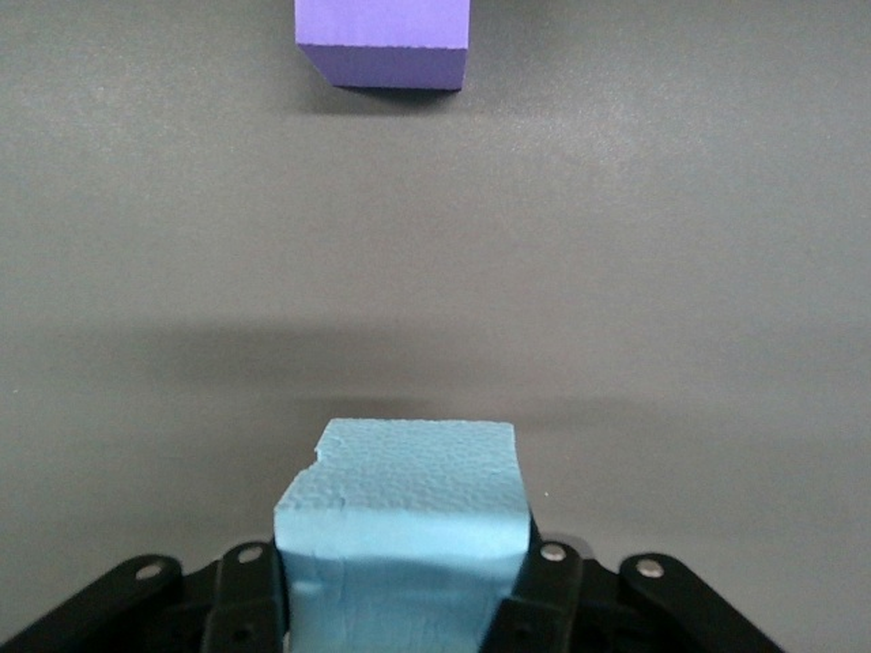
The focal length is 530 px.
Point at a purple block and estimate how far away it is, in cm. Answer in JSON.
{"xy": [376, 44], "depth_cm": 18.5}
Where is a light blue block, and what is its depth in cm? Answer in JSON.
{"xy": [403, 529], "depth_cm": 11.4}
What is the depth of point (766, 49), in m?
0.24
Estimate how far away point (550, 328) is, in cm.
26.4
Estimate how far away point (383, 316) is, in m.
0.26
